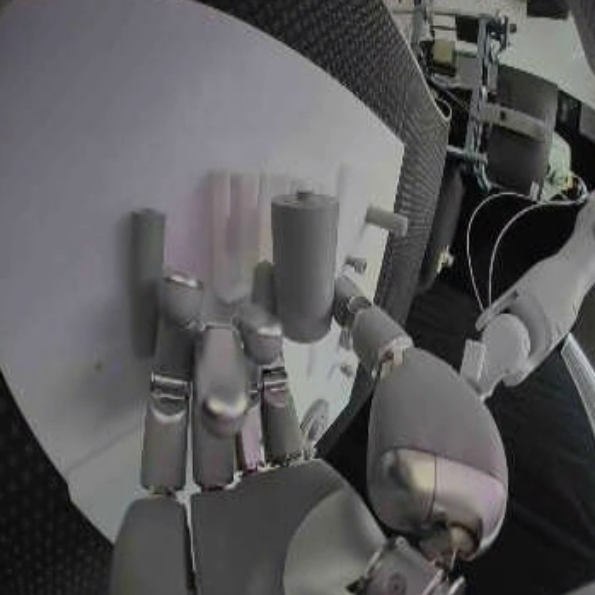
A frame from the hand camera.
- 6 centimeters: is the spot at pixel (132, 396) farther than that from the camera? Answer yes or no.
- Yes
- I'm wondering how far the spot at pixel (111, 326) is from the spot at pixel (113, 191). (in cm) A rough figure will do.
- Approx. 5 centimeters
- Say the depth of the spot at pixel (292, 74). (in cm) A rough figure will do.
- Approx. 12 centimeters
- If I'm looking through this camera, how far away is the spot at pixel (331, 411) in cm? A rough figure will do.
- Approx. 36 centimeters
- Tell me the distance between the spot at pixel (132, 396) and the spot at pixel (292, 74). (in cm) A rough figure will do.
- Approx. 17 centimeters
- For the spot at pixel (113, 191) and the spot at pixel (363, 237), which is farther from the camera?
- The spot at pixel (363, 237)
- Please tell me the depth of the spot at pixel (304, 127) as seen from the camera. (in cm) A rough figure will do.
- Approx. 14 centimeters
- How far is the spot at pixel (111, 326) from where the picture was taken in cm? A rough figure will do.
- Approx. 8 centimeters
